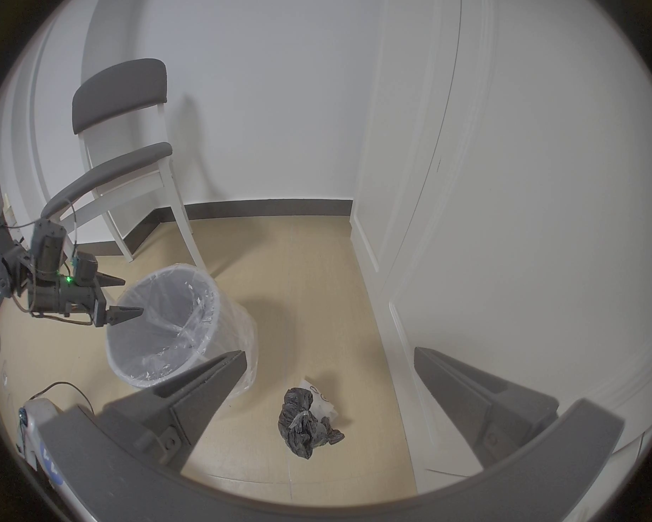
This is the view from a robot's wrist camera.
Guess how far the surface at (281, 351) is from the lens. In centimeters, please. 43.6 cm
Give the depth of the surface at (334, 135) relative to the camera. In centimeters, please. 69.3 cm
At what distance from the camera does the surface at (241, 334) appear? In centimeters, please. 27.4 cm
What distance is the surface at (460, 173) from the camera at? In centimeters, please. 18.6 cm
